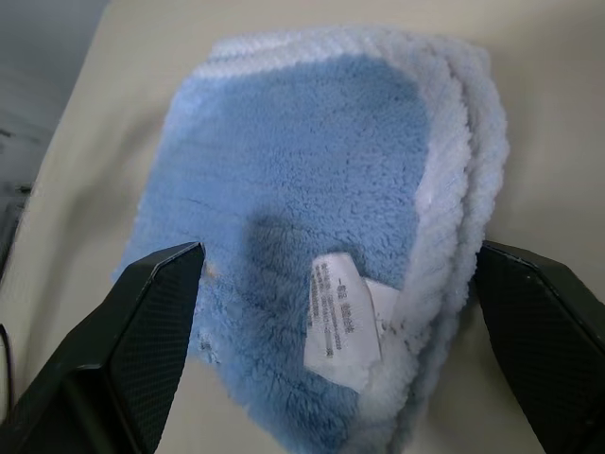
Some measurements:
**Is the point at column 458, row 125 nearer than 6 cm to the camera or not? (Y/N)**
N.

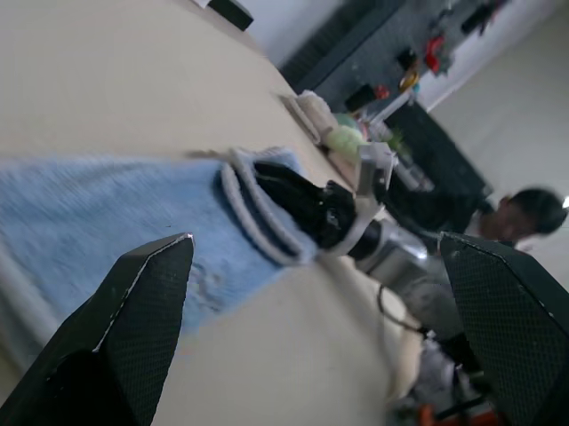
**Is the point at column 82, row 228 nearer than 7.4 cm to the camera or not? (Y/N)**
N.

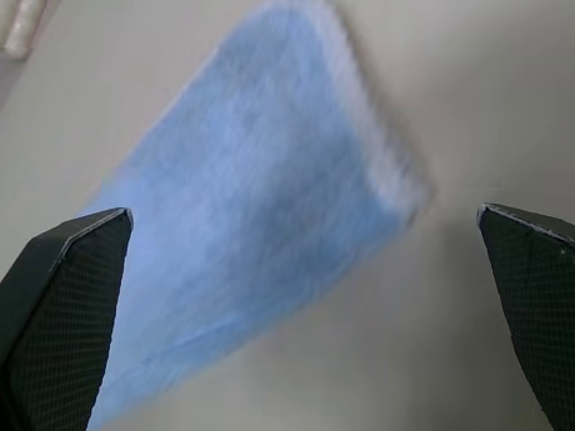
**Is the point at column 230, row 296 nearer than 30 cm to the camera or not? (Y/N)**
Y.

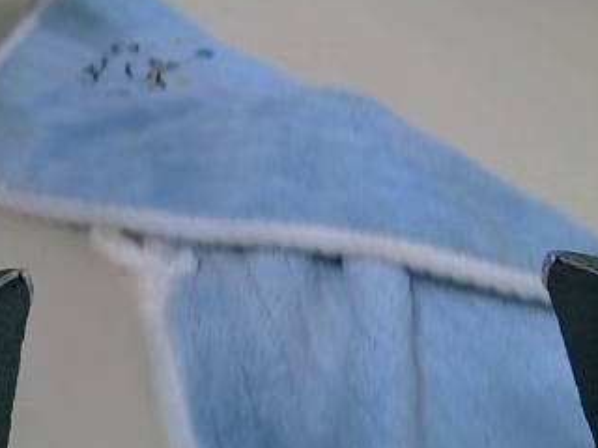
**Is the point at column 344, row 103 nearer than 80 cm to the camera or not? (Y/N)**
Y.

